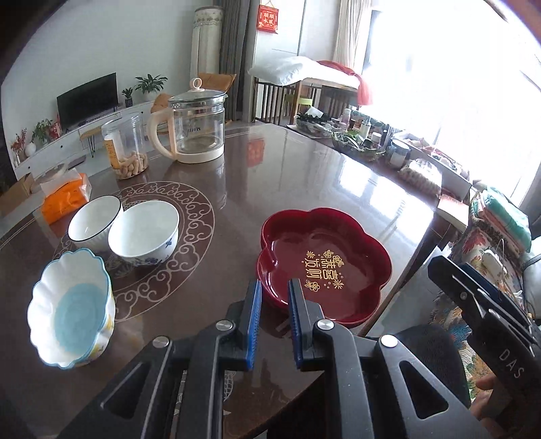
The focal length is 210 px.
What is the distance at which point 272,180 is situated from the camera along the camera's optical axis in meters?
0.468

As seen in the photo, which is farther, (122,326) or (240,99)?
(240,99)

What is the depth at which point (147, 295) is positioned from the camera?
9.31 inches

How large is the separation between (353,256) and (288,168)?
1.030ft

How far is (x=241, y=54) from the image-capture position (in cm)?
178.8

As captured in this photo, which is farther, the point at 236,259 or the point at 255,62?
the point at 255,62

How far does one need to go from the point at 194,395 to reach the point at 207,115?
53.2 centimetres

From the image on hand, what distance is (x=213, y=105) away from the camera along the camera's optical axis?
16.65 inches

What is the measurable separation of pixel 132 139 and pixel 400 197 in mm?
719

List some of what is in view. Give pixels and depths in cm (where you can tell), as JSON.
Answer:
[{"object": "desk", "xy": [287, 176], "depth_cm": 48.9}, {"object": "scalloped blue-centred bowl", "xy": [73, 307]}]

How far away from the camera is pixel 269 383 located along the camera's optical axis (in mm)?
183

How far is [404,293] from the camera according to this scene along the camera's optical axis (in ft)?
2.814

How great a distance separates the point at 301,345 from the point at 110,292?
23.0cm

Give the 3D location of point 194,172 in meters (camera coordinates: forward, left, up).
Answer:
(0.465, 0.193, 0.144)

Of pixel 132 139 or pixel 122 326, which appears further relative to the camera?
pixel 132 139

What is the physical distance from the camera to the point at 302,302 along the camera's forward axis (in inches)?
3.66

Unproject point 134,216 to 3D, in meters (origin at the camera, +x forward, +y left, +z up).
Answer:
(0.274, 0.219, 0.025)

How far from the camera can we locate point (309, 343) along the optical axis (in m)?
0.070
